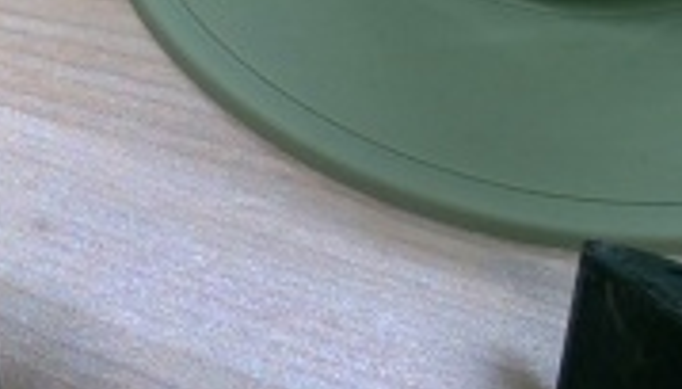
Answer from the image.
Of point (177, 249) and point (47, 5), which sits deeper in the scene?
point (47, 5)

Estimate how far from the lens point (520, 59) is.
0.132m

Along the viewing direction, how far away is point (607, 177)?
0.122m

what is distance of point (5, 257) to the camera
0.107m

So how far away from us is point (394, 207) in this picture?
0.120m

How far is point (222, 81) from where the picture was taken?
0.124m

